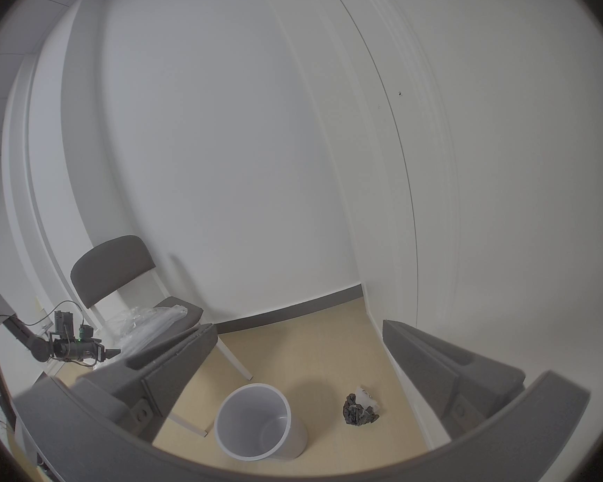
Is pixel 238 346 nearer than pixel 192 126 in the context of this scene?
No

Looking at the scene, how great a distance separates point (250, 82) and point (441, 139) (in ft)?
2.661

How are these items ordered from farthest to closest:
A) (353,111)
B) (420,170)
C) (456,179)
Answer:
(353,111) → (420,170) → (456,179)

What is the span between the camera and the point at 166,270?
857 mm

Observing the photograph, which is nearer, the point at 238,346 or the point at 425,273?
the point at 425,273

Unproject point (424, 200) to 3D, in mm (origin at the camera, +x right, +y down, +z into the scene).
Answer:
(134, -43, 171)

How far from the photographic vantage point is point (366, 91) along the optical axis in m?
0.179

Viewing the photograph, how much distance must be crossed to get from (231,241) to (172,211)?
336 millimetres

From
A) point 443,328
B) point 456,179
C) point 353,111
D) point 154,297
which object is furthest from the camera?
point 154,297

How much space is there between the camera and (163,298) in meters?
0.838

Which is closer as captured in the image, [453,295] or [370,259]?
[453,295]

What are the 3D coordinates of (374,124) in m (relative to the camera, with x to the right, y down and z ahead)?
(0.099, -0.155, 0.204)

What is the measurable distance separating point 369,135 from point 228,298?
99.4cm

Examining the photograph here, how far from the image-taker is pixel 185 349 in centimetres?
6.0

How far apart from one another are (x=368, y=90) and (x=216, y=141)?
0.702m

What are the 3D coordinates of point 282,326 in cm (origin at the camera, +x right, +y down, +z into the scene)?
(-10.9, 49.3, 97.5)

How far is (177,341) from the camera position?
0.208 feet

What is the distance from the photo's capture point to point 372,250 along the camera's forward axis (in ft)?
1.361

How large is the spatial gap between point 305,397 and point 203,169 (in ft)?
3.399

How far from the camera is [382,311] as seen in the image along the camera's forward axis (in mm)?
478

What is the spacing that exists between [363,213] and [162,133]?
0.923 meters

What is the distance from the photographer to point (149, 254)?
0.684m

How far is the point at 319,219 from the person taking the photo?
812 mm
